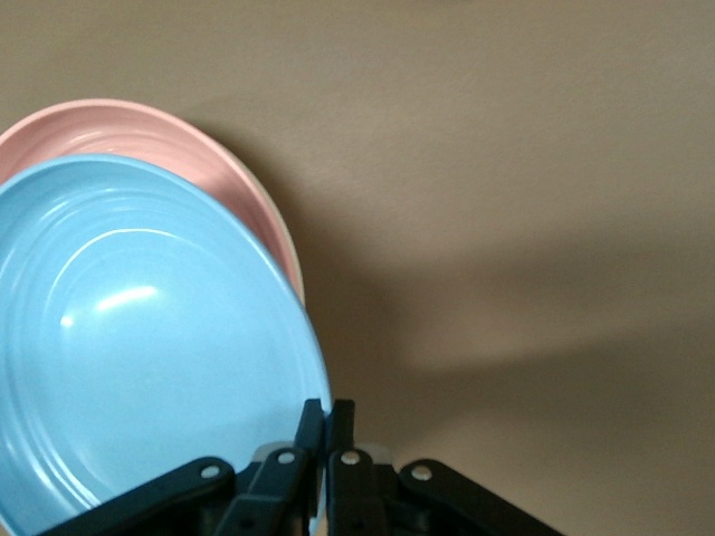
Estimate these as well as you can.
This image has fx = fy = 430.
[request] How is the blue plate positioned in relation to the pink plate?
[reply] The blue plate is on top of the pink plate, partly covering it.
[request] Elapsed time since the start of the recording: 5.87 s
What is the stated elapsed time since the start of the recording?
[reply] The stated elapsed time is 5.87 s.
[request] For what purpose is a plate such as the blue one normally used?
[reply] Serving and eating food
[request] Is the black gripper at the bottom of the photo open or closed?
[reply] The gripper is closed.
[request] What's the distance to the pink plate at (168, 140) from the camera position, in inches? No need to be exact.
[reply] Estimated at 8in.
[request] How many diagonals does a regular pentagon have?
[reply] A regular pentagon has five diagonals.
